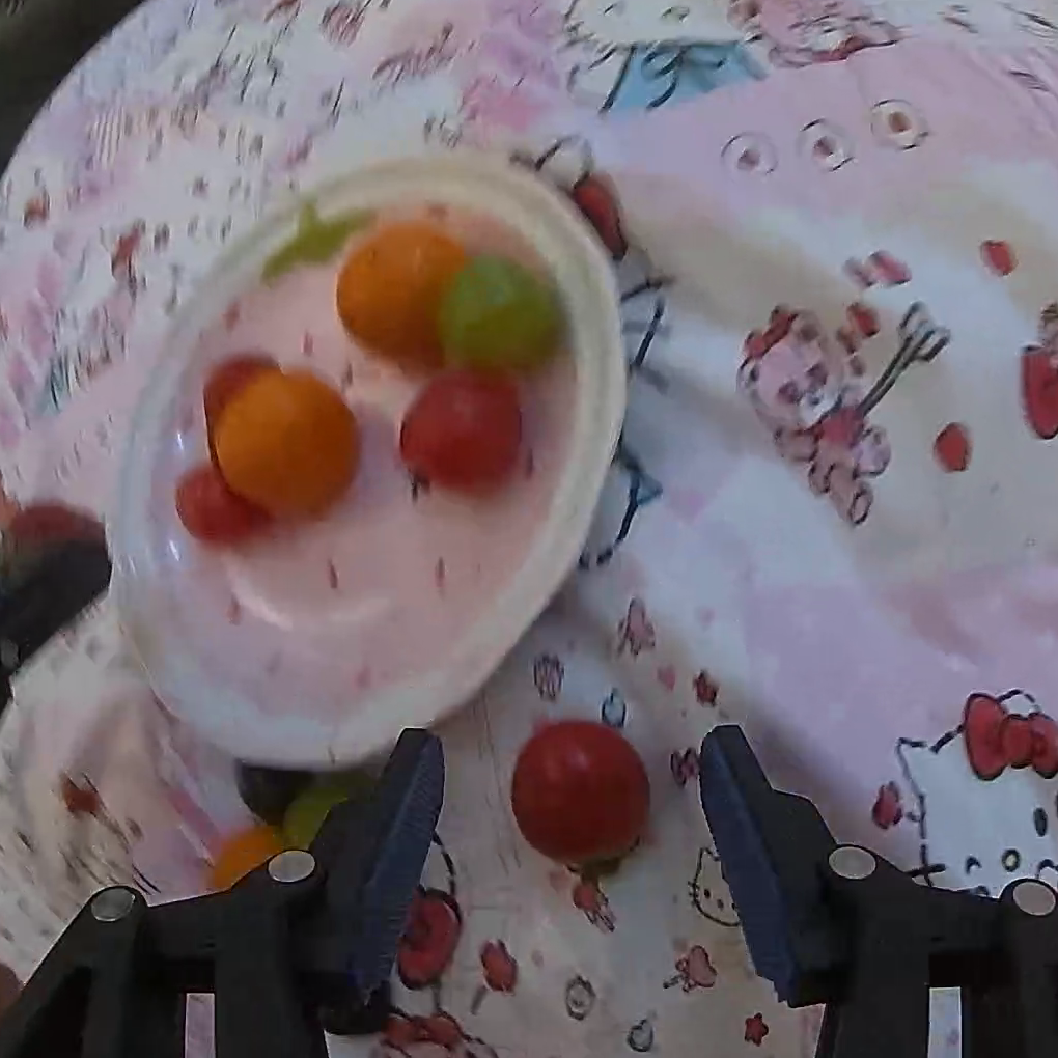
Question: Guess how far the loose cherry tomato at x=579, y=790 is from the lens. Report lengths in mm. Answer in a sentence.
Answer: The loose cherry tomato at x=579, y=790 sits 125 mm from the camera.

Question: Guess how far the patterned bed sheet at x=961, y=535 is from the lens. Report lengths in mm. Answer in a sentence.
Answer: The patterned bed sheet at x=961, y=535 sits 121 mm from the camera.

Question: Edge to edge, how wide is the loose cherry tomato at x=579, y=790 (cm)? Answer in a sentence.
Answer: Measured across, the loose cherry tomato at x=579, y=790 comes to 3.0 cm.

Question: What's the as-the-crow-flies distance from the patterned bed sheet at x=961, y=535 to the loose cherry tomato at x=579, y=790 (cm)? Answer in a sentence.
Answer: Measured point to point, the patterned bed sheet at x=961, y=535 and the loose cherry tomato at x=579, y=790 are 9.9 cm apart.

